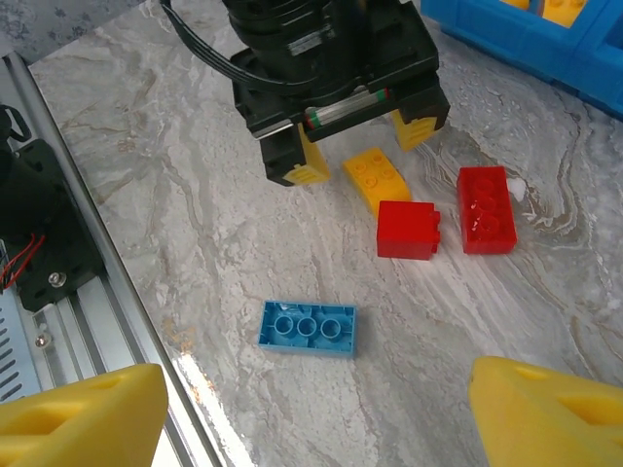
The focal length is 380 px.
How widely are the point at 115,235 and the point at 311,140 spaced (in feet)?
0.761

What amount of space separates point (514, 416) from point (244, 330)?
0.229 metres

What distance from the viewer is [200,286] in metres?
0.305

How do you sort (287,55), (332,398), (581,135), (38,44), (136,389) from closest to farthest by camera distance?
(136,389) < (287,55) < (332,398) < (581,135) < (38,44)

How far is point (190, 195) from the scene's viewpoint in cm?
34.9

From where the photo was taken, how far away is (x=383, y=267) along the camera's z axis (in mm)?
286

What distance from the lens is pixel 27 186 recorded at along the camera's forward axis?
1.047ft

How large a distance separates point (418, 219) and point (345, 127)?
0.098m

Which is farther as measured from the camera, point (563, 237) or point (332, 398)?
point (563, 237)

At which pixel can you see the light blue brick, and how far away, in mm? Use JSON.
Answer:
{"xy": [308, 328], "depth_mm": 259}

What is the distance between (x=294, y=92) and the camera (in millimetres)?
182

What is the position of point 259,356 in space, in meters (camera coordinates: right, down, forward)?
(-0.038, 0.087, 0.271)

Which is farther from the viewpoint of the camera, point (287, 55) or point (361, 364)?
point (361, 364)

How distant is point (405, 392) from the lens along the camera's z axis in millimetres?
244

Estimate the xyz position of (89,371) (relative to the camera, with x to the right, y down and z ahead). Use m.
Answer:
(-0.170, 0.105, 0.286)

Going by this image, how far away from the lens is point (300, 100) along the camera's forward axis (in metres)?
0.188

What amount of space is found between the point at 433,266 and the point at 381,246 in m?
0.043

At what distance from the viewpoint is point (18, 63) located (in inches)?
19.66
